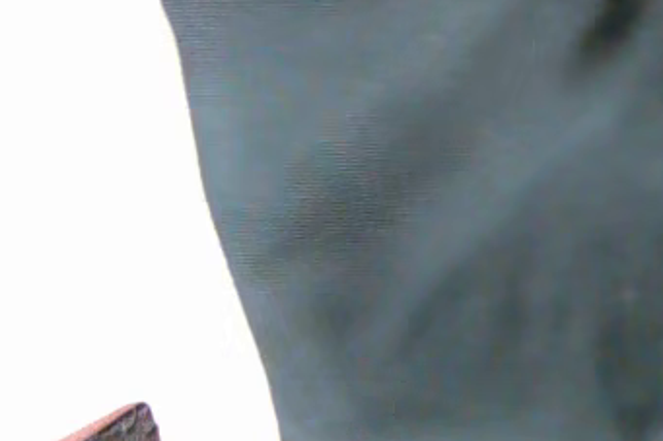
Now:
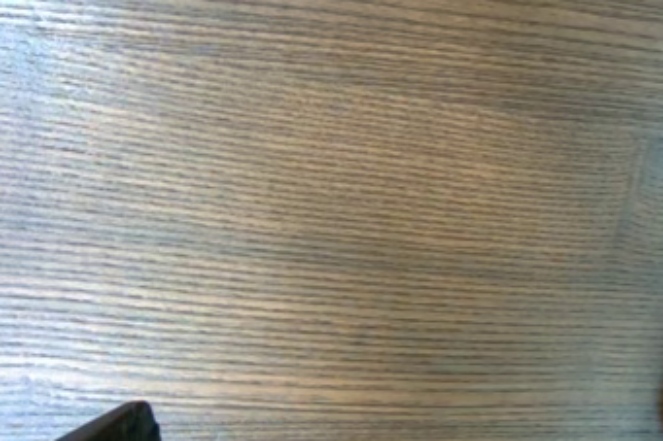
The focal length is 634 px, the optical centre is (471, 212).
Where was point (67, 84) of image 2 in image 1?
out of view
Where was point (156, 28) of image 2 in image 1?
out of view
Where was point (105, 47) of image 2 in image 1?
out of view
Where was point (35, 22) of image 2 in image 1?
out of view
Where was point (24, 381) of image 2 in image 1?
out of view
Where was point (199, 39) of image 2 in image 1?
out of view
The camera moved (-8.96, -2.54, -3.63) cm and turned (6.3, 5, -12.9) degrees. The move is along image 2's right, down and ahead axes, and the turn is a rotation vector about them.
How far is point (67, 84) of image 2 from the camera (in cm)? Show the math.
Same point in image 1: out of view, so can't triangulate
Estimated depth ≈ 15.3 cm
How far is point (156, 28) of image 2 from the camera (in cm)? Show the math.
Same point in image 1: out of view, so can't triangulate
Estimated depth ≈ 15.4 cm
